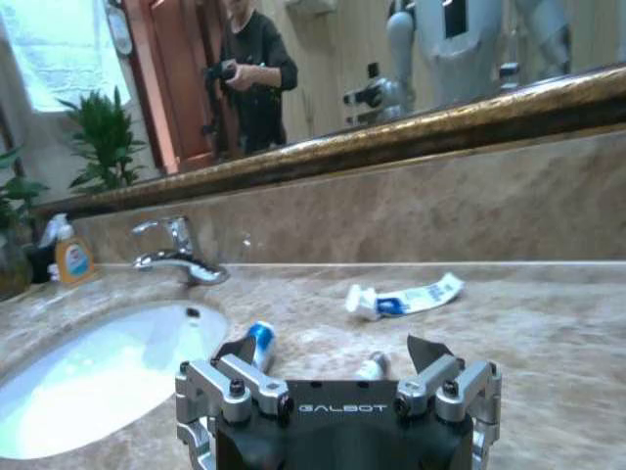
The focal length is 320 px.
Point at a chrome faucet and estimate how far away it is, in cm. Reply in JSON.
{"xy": [186, 255], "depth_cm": 66.2}
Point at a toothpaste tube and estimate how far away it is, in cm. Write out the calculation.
Location: (373, 305)
Edge pixels: (345, 305), (460, 290)
Span in pixels = sqrt((460 - 345)^2 + (305 - 290)^2) = 116 px
Physical span: about 15.1 cm
Distance from the camera = focal length * physical span / span in pixels = 320 * 15.1 / 116 = 41.7 cm
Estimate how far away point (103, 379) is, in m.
0.507
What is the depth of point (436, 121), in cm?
45.0
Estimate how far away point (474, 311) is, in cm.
38.7
